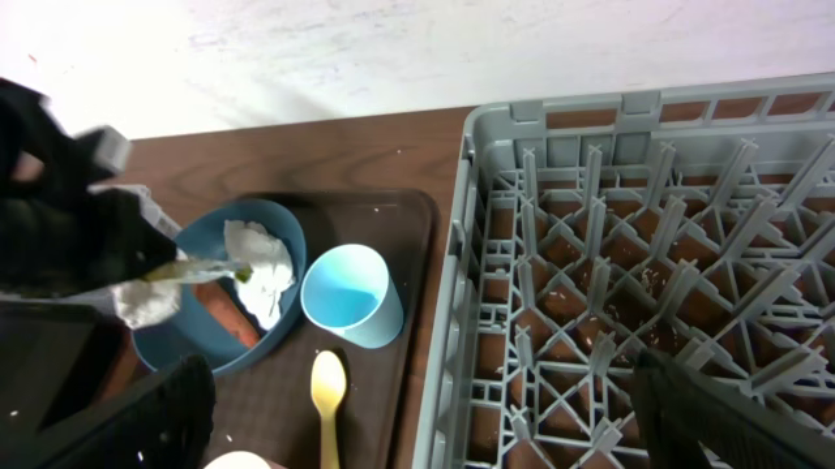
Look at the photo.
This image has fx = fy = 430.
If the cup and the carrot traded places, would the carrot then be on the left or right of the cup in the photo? right
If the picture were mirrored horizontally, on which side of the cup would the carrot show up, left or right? right
